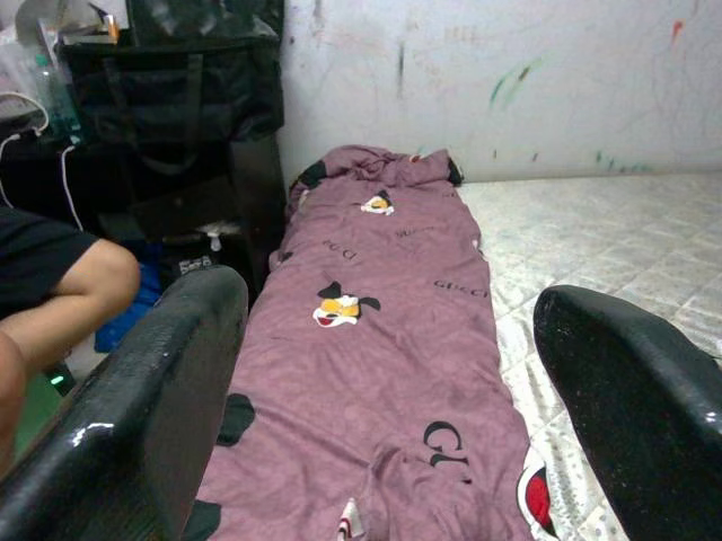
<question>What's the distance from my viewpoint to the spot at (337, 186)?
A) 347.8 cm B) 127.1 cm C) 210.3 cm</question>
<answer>B) 127.1 cm</answer>
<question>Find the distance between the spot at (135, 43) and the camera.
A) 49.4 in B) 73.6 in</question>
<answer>A) 49.4 in</answer>
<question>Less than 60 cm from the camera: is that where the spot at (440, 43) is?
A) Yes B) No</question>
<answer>B) No</answer>
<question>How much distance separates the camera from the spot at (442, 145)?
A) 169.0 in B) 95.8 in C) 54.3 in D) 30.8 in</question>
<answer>C) 54.3 in</answer>
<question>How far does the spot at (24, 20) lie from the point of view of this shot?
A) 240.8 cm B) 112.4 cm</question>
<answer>B) 112.4 cm</answer>
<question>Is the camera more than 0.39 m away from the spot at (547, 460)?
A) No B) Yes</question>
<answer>B) Yes</answer>
